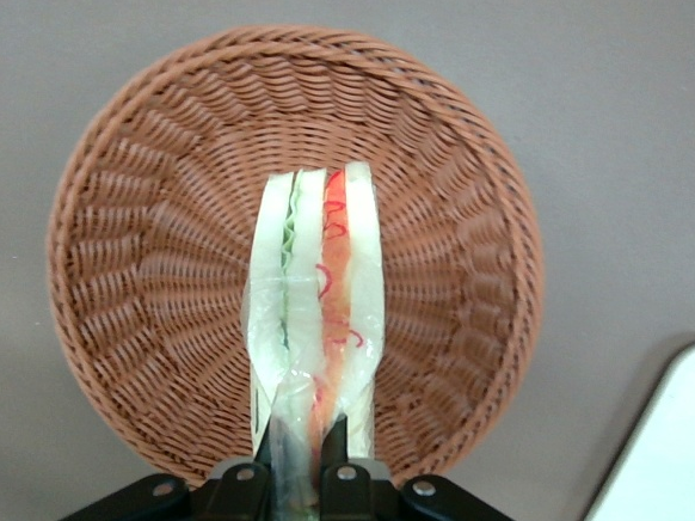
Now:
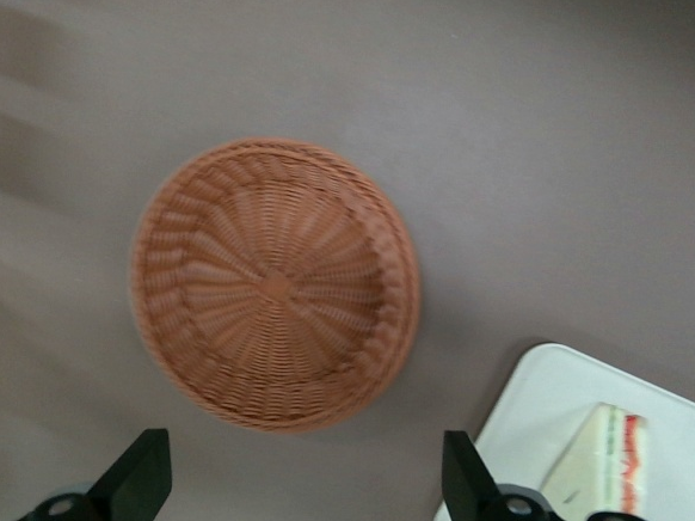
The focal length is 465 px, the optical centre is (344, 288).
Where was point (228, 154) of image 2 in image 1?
[202, 59]
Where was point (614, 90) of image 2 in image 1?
out of view
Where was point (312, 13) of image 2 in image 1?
out of view
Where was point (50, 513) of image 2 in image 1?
on the gripper
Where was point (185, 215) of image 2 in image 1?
[135, 177]
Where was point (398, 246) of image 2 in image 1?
[509, 202]
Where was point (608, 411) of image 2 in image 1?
out of view
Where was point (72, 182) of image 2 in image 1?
out of view
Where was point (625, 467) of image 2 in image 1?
out of view
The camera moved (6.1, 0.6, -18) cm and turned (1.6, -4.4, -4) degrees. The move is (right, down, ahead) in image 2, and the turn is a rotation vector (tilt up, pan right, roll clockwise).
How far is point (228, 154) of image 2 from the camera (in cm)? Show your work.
Same point in image 1: (202, 59)
Lens distortion: small
With the camera's turn undone = (202, 59) rotated by (-1.6, 4.4, 4) degrees = (257, 71)
Shift in y = 71 - 154 = -83 px
Pixels from centre = 71 - 288 = -217 px
Depth = (focal length × move down - pixels from centre × move ahead) / shift = (465 × 0.6 - (-217) × (-18)) / (-83) = (279 - 3906) / (-83) = -3627 / (-83) = 43.7 cm
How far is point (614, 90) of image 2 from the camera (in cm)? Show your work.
Same point in image 1: out of view, so can't triangulate
Depth ≈ 42.8 cm
